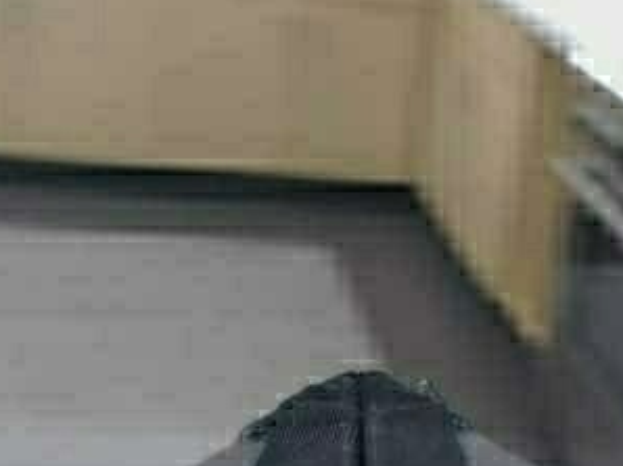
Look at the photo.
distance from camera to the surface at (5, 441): 253.1 centimetres.
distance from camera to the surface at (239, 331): 311.4 centimetres.
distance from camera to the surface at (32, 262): 336.3 centimetres.
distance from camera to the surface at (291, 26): 383.6 centimetres.
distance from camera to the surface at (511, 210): 314.9 centimetres.
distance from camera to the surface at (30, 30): 375.8 centimetres.
